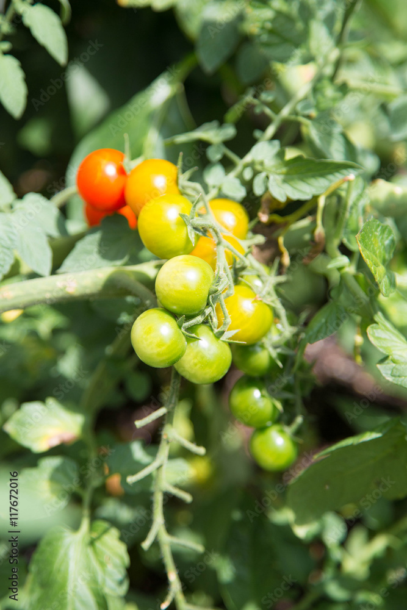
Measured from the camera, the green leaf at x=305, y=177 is 27.6 cm away.
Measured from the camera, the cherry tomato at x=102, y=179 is 28.3 cm away.
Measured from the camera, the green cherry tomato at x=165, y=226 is 24.0 cm away.
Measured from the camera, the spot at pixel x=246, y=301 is 24.9 cm away.
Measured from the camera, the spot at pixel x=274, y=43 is 32.7 cm away.
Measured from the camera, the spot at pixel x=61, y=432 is 32.7 cm away.
